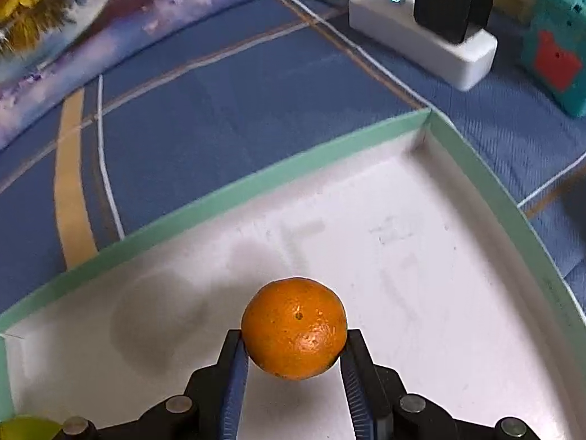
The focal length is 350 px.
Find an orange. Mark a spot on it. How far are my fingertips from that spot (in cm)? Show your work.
Where the fingertips would meet: at (293, 345), depth: about 12.9 cm
Orange: at (293, 322), depth: about 10.3 cm
Forward = object depth - fingertip depth = 10.3 - 12.9 = -2.6 cm
Right of the fingertips: about 0.0 cm
Down from the fingertips: about -1.5 cm
Straight-line distance = sqrt(forward^2 + right^2 + down^2) = sqrt((-2.6)^2 + 0.0^2 + (-1.5)^2) = 3.0 cm
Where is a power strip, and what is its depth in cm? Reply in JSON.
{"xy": [381, 10], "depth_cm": 19.9}
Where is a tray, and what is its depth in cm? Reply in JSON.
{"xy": [393, 213], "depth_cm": 16.5}
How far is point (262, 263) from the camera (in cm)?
16.6
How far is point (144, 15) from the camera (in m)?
0.241
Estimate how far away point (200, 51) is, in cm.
24.5
